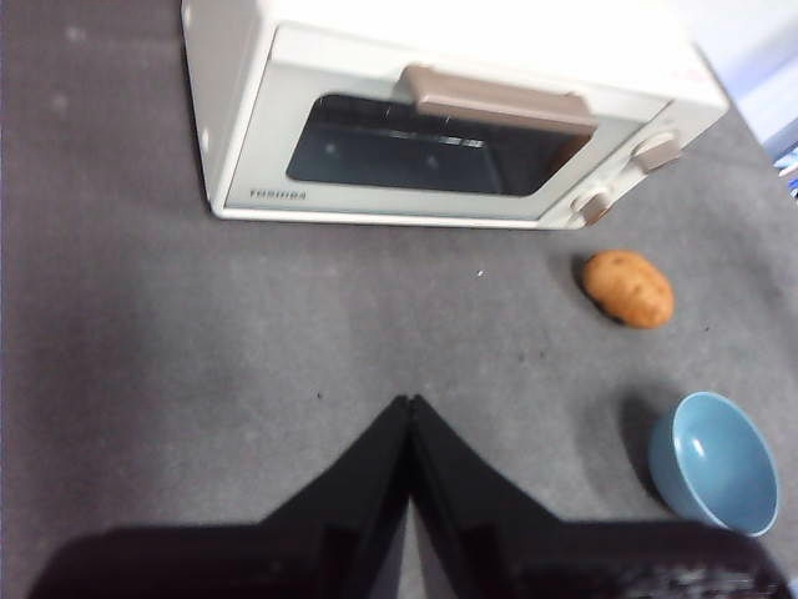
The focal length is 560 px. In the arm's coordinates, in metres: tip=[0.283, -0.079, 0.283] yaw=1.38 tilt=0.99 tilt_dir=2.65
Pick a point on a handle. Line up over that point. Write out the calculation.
Handle: pixel (442, 94)
Going straight down, the gripper lands at: (223, 582)
Error right in the picture: about 0.052 m
Error up in the picture: about 0.228 m
Picture right, in the arm's axes = (cos(yaw), sin(yaw)) = (cos(1.38), sin(1.38)) = (0.190, 0.982)
Picture up, in the arm's axes = (-sin(yaw), cos(yaw)) = (-0.982, 0.190)
Move = error right * picture right + error up * picture up = 0.052 * (0.190, 0.982) + 0.228 * (-0.982, 0.190) = (-0.214, 0.094) m
New position = tip + move = (0.283, -0.079) + (-0.214, 0.094) = (0.069, 0.015) m
Length of the move = sqrt((-0.214)^2 + 0.094^2) = 0.234 m
Already lined up (within 0.02 m)? 0.234 >= 0.02, so no
